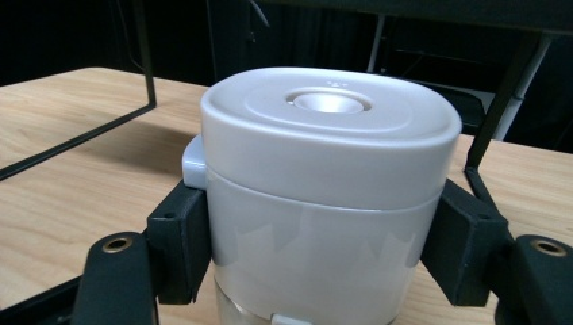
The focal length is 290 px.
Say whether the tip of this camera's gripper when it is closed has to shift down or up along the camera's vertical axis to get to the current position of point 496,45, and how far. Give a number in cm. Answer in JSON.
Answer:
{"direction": "up", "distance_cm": 39.8}

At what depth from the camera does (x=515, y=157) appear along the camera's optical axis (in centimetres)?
38.2

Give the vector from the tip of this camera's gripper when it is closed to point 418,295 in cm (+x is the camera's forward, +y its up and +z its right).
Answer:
(7.7, -8.0, 7.7)

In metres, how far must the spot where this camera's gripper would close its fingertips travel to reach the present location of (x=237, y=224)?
0.047

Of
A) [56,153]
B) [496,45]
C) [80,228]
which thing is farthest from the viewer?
[496,45]

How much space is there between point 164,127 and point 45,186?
14.5cm

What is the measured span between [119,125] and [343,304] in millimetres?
375

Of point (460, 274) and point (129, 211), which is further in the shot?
point (129, 211)

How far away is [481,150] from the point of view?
1.090 ft

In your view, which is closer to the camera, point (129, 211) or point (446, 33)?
point (129, 211)

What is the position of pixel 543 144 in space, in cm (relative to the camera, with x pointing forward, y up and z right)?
(155.1, 9.5, 137.2)

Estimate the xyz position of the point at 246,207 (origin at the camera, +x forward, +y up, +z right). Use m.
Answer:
(0.067, -0.010, -0.009)

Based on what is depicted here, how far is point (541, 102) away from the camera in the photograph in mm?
1515

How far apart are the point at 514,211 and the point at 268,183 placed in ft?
1.021

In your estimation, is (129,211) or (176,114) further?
(176,114)

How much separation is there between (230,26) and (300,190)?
1428 millimetres

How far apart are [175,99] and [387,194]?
1.485 ft

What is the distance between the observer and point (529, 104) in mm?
1546

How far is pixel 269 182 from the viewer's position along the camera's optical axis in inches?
2.43

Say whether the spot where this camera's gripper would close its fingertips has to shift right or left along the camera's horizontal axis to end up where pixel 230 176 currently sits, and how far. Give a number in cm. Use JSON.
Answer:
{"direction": "left", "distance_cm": 2.1}

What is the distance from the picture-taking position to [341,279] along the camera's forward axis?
6.9 centimetres

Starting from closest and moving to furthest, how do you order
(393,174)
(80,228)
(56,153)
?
(393,174), (80,228), (56,153)

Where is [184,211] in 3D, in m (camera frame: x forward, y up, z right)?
(0.069, -0.012, -0.024)

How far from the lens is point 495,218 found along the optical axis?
67 millimetres

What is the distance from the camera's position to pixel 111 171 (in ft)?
0.908

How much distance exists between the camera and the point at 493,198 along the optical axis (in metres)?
0.295

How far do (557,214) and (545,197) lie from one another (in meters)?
0.031
